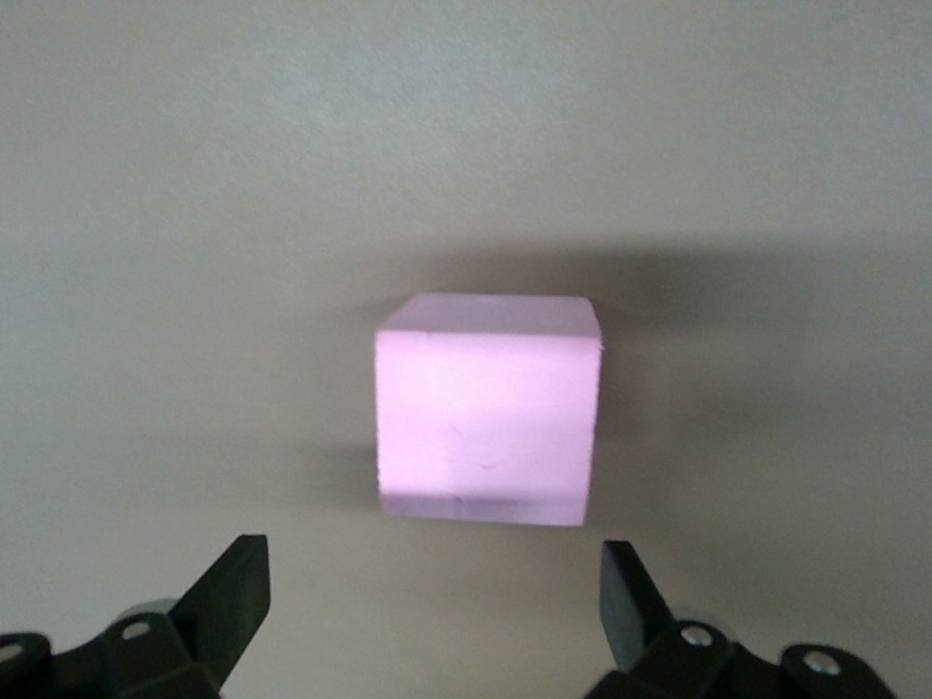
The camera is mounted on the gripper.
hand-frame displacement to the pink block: Right by 15mm, up by 56mm, forward by 1mm.
